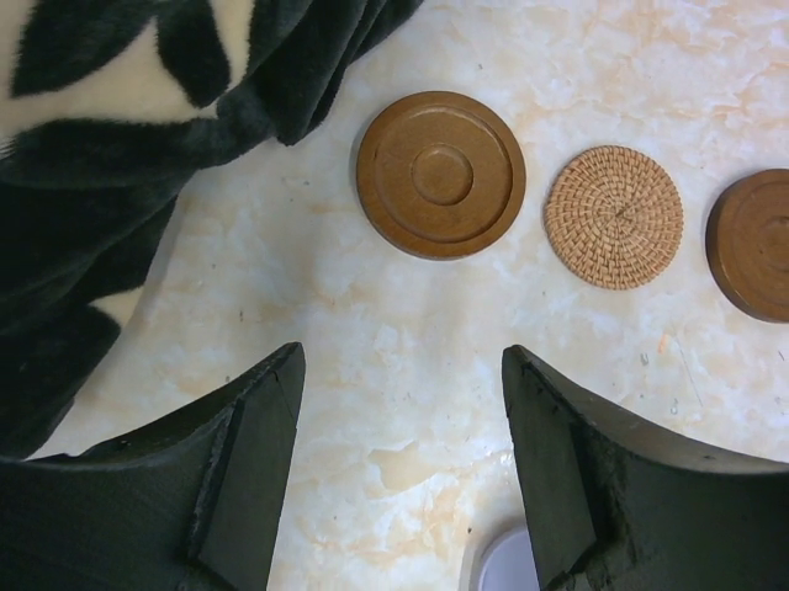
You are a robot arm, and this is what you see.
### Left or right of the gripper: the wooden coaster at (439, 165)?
right

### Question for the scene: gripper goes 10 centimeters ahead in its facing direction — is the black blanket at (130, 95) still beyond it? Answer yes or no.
no

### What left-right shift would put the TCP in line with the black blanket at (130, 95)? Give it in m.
0.088 meters to the left

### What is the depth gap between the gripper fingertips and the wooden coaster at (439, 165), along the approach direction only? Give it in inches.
7.2 inches

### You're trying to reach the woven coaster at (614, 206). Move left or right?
right

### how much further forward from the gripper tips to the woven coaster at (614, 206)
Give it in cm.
17.6 centimeters

